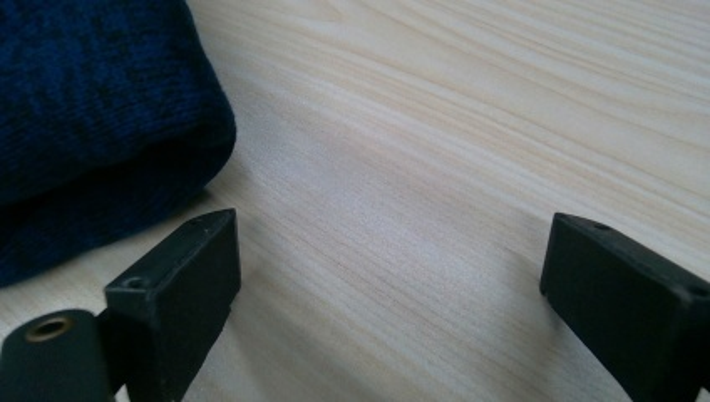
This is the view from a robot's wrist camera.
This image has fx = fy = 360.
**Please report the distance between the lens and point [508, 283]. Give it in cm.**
Approximately 10.4 centimeters.

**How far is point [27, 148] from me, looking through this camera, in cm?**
Depth: 9.0 centimeters.

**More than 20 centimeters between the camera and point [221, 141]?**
no

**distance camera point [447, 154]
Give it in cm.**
About 12.4 centimeters.

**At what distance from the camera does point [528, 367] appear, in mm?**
It's roughly 94 millimeters from the lens.

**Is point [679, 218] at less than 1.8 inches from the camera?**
no

